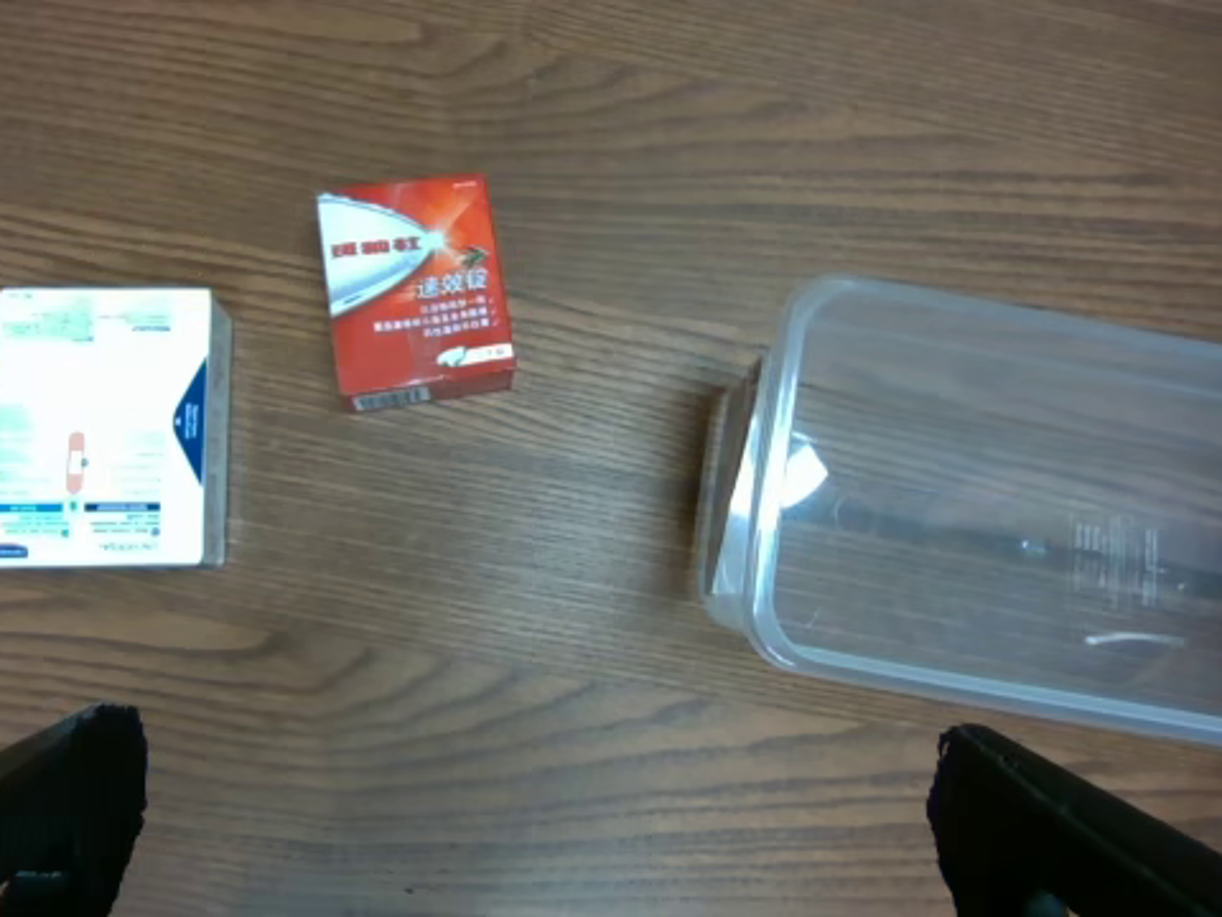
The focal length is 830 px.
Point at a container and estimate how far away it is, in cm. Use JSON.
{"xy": [999, 475], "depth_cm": 37.5}
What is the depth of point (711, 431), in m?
0.367
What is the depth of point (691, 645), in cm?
35.2
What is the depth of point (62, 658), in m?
0.329
